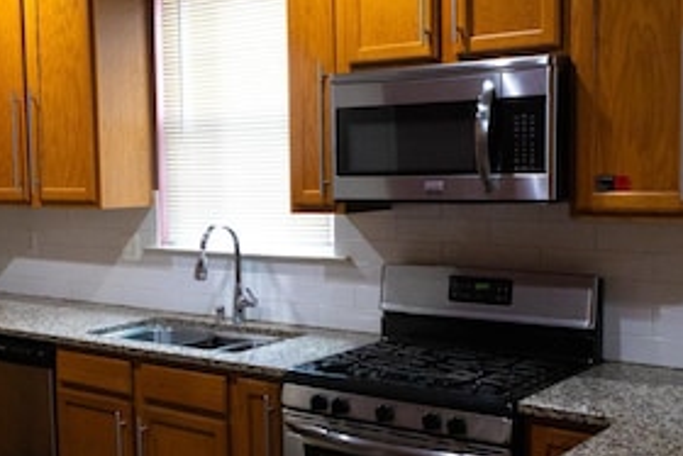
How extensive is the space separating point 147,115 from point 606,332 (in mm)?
2062

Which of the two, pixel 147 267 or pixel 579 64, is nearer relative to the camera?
pixel 579 64

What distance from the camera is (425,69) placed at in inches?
113

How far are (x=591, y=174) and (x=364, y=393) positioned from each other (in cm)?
86

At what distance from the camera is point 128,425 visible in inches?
133

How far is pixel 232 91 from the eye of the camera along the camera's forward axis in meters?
3.88

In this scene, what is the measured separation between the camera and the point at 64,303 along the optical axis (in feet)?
14.3

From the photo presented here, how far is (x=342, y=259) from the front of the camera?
3.56m

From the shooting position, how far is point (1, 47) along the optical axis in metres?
4.07

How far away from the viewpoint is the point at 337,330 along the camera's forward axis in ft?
11.8

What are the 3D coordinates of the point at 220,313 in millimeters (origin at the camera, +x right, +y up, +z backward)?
(-481, -339, -3842)

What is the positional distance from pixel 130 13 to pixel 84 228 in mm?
1009

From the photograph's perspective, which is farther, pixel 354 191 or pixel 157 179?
pixel 157 179

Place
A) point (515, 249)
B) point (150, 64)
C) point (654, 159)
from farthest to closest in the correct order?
point (150, 64) > point (515, 249) > point (654, 159)

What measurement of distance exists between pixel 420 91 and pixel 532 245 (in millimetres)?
653

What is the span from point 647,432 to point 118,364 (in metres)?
1.85

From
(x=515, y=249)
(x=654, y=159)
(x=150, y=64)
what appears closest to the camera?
(x=654, y=159)

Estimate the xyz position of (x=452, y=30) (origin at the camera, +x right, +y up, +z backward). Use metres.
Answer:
(0.31, 0.57, -2.89)

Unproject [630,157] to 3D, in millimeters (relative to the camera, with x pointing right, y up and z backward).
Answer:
(750, 183, -2670)

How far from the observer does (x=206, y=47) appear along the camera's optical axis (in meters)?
3.94

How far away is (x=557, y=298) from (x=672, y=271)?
1.08ft

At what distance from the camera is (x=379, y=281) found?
11.4 ft

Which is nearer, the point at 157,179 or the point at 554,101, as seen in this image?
the point at 554,101
